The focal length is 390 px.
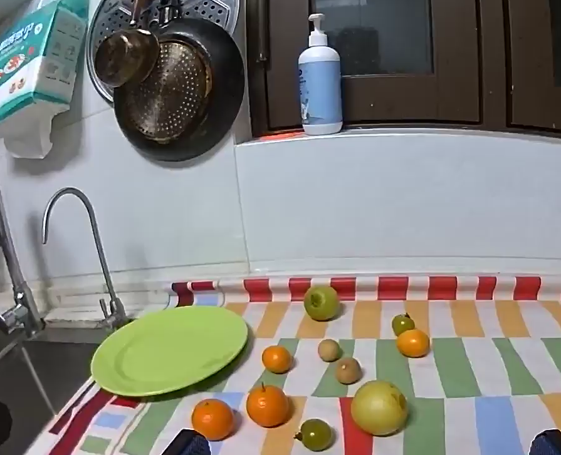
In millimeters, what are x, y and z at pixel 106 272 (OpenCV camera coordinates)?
(-286, 57, 584)

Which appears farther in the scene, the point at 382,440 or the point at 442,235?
the point at 442,235

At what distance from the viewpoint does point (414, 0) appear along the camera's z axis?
0.521 metres

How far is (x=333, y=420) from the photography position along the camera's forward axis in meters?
0.324

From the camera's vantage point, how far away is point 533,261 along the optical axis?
0.497m

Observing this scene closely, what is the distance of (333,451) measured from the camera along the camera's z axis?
28.5cm

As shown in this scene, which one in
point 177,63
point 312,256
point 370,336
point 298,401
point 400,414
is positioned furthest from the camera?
point 312,256

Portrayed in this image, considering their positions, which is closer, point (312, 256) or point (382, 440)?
point (382, 440)

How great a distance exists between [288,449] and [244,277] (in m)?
0.337

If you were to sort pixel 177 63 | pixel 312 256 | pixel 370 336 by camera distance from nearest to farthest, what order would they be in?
pixel 370 336
pixel 177 63
pixel 312 256

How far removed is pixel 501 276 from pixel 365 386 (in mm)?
323

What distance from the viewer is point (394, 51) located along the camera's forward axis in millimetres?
553

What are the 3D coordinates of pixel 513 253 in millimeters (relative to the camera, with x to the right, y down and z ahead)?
(345, 27, 504)

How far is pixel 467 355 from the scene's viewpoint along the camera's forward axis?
0.386 meters

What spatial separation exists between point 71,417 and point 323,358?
0.319m

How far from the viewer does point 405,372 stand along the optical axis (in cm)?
37.8

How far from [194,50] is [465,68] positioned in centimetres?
39.6

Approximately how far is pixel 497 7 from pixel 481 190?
0.315 meters

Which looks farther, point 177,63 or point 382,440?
point 177,63

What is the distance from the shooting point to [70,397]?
0.444 meters

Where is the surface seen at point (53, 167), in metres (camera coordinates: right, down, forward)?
(-0.457, -0.144, 0.674)

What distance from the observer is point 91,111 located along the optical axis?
2.035ft

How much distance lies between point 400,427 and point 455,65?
0.518m
